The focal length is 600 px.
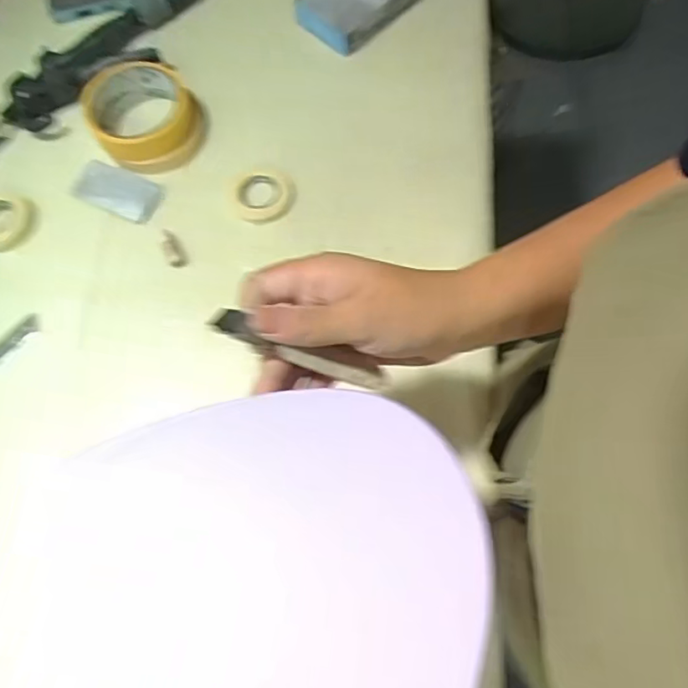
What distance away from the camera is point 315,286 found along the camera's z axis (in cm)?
29.5

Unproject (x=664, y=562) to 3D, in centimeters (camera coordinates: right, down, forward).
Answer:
(9.4, 6.4, 17.5)

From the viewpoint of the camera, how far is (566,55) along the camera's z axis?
143.6 centimetres

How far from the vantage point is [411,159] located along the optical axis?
544 millimetres

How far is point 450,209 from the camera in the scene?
0.526 meters

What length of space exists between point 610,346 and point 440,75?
0.438 m

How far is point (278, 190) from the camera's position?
524 mm

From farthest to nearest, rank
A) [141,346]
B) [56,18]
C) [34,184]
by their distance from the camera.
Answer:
1. [56,18]
2. [34,184]
3. [141,346]

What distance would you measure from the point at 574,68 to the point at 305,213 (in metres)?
1.148

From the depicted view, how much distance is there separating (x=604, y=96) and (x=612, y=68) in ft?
0.260

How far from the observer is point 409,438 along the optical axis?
0.870ft

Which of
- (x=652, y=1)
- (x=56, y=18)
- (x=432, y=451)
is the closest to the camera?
(x=432, y=451)

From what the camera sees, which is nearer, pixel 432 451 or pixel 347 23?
pixel 432 451

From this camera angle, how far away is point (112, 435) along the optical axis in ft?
1.579

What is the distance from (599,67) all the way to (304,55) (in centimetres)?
103.1

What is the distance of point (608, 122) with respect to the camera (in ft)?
4.294

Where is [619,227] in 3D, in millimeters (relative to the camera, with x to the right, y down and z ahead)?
(101, -43, 219)

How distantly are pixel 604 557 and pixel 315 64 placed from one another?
0.517m

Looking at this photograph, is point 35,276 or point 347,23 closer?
point 35,276

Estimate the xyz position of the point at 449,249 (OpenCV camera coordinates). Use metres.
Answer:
(0.092, -0.082, 0.516)

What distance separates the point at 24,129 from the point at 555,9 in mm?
1345

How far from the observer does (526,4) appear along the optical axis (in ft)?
4.619

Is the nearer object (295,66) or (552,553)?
(552,553)
